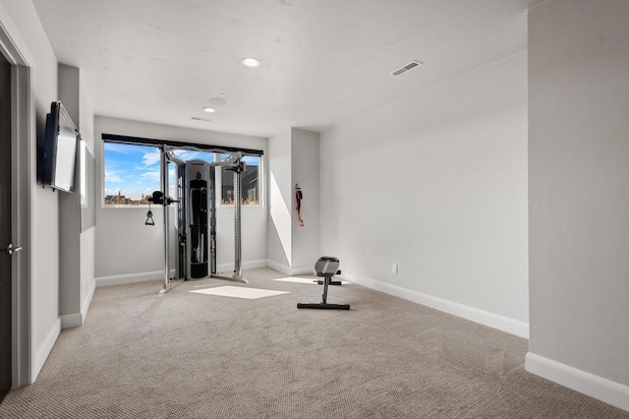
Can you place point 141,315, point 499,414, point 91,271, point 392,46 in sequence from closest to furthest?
point 499,414 → point 392,46 → point 141,315 → point 91,271

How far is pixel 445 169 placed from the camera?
11.9 ft

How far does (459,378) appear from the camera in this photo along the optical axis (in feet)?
7.34

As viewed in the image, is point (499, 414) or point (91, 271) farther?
point (91, 271)

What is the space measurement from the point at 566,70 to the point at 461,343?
7.09 feet

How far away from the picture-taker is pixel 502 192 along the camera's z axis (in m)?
3.08

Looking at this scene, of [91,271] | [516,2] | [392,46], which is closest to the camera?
[516,2]

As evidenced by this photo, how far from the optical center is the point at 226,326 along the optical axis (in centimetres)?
322

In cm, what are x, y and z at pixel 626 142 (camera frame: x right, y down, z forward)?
(175, -37, 185)

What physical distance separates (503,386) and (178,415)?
1.98m

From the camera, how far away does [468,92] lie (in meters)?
3.35

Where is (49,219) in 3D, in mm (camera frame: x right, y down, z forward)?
(-2138, 77, 2698)

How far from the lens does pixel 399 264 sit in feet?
13.9

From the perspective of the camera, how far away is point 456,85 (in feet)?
11.4

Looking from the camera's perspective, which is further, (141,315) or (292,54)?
(141,315)

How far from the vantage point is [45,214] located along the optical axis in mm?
2573

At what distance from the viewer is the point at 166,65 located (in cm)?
313

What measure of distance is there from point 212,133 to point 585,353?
5.55 meters

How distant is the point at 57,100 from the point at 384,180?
3.63 m

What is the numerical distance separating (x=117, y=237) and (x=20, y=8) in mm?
3592

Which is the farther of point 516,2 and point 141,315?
point 141,315

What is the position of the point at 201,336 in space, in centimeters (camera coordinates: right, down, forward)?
(-102, 114, 300)

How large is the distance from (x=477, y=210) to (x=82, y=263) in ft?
13.3
